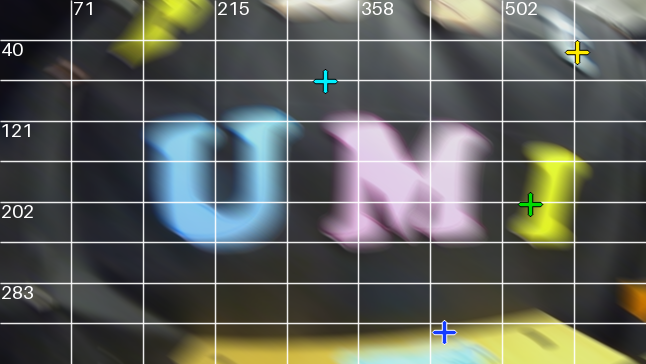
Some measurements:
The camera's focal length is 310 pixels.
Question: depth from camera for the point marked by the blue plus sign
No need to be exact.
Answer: 0.68 metres

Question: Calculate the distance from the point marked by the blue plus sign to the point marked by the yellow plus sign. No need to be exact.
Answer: 1.13 metres

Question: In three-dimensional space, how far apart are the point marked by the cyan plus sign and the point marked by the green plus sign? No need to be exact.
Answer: 0.63 metres

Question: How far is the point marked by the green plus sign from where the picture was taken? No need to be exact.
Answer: 0.66 metres

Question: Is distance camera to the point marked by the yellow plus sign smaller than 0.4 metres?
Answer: no

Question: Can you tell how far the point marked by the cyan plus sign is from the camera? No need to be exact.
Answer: 0.69 metres

